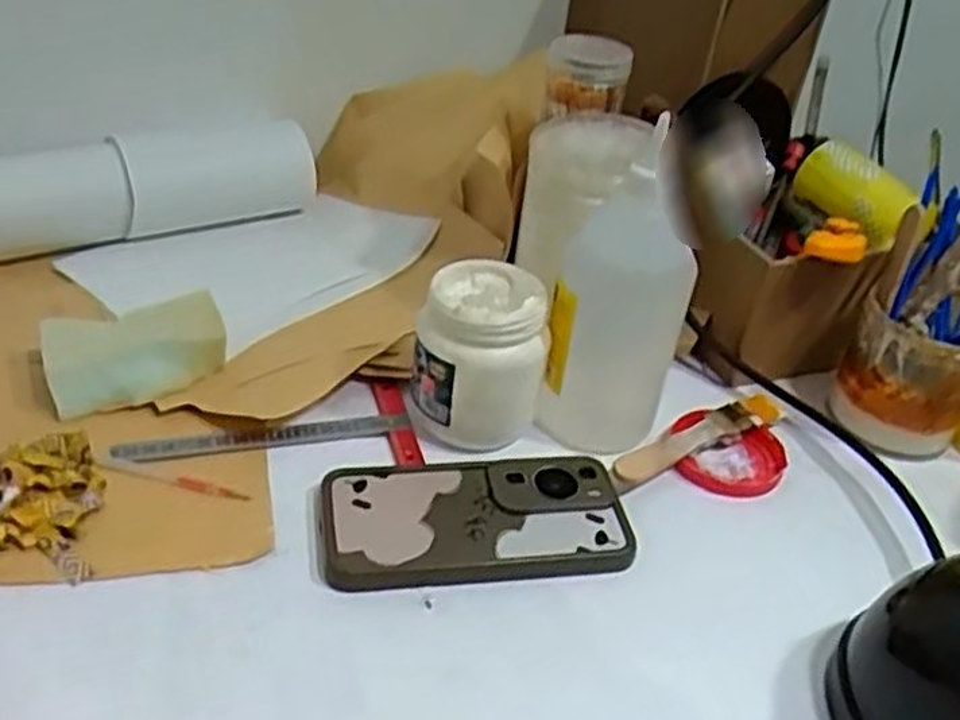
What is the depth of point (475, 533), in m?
0.50
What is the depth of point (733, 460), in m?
0.57
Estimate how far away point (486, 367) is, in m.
0.52
